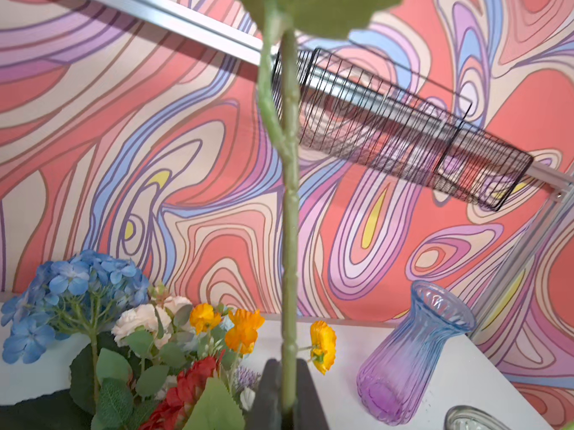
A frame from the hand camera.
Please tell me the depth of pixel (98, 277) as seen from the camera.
40.3 cm

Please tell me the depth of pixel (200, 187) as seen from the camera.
50.5 cm

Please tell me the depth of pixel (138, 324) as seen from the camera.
38.3 cm

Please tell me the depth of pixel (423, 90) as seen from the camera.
54.3 cm

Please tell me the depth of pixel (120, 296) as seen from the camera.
43.6 cm

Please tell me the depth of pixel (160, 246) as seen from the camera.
52.7 cm

